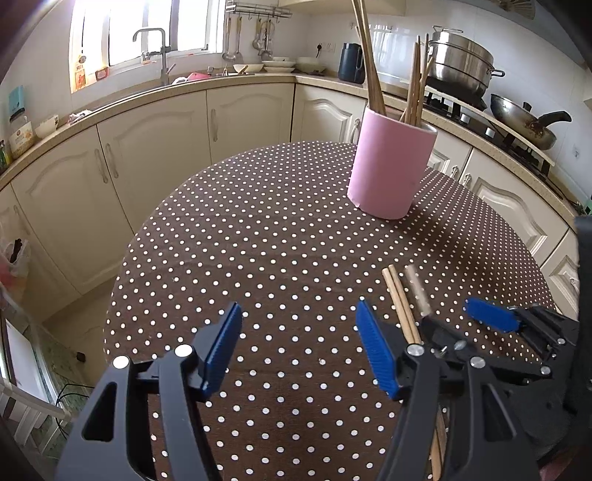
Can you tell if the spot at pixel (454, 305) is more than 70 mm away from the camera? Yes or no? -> yes
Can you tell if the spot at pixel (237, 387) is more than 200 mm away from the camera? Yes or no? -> no
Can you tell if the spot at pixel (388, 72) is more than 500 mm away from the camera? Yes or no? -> yes
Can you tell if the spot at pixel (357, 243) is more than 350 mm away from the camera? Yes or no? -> no
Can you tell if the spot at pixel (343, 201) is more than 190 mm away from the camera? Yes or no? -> yes
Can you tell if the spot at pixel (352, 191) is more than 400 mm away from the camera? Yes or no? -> no
